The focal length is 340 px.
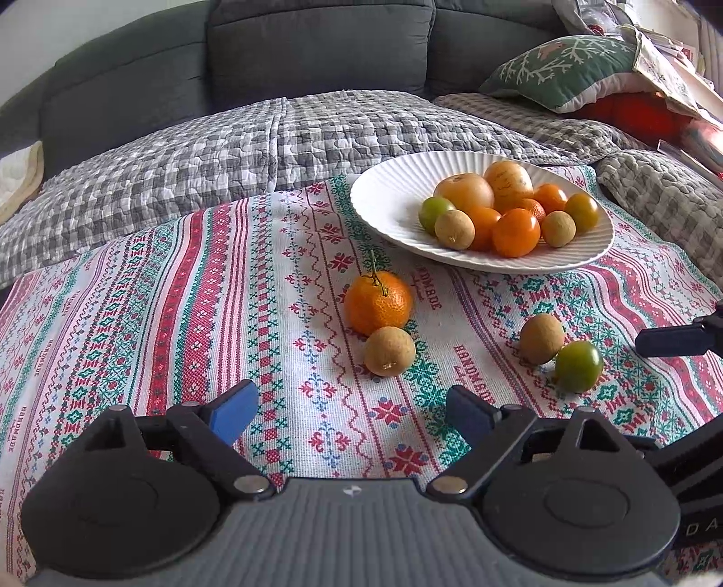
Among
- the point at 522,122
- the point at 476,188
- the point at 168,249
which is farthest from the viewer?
the point at 522,122

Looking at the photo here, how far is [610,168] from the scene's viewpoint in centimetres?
30.6

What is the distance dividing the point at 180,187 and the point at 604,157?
0.538 meters

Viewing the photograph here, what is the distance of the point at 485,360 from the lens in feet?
0.562

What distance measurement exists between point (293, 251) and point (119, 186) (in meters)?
0.276

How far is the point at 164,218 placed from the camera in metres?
0.323

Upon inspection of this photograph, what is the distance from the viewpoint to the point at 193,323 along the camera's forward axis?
0.199 m

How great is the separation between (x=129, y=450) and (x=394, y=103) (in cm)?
66.8

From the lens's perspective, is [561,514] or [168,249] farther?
[168,249]

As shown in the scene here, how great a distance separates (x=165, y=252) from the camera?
28.2 cm

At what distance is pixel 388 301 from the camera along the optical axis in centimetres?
17.6

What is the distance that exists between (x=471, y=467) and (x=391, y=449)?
81 millimetres

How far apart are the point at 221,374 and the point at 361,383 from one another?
0.245ft

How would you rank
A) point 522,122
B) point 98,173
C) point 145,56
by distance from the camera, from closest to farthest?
point 98,173 → point 522,122 → point 145,56

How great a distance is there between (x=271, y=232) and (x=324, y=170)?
0.398ft

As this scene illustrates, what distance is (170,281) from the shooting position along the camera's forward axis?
23.9cm

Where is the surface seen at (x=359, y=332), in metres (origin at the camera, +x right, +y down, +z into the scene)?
(0.004, 0.013, 0.192)

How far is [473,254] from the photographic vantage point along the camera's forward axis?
210mm

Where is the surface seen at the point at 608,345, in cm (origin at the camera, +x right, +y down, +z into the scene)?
(16.3, 2.3, 16.7)

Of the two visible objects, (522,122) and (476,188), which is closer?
(476,188)

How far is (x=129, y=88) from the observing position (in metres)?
0.606

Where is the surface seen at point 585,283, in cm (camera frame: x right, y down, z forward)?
(16.2, -1.7, 19.2)

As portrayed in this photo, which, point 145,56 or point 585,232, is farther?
point 145,56
